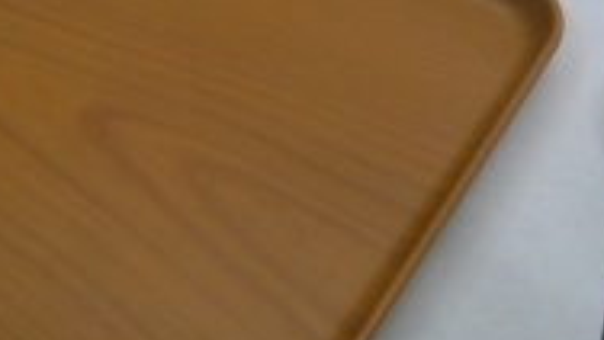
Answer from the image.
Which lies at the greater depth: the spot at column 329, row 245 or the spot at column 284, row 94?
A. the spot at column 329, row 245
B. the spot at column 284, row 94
B.
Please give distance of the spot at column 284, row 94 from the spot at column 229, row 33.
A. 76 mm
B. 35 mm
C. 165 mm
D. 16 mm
B.
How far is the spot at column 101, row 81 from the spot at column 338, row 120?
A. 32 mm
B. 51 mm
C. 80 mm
C.
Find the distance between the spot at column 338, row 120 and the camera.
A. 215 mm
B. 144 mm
A.
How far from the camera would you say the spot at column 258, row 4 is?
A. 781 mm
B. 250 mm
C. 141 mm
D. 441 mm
B.
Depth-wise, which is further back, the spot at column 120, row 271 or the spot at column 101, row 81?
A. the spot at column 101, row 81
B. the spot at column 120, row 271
A.
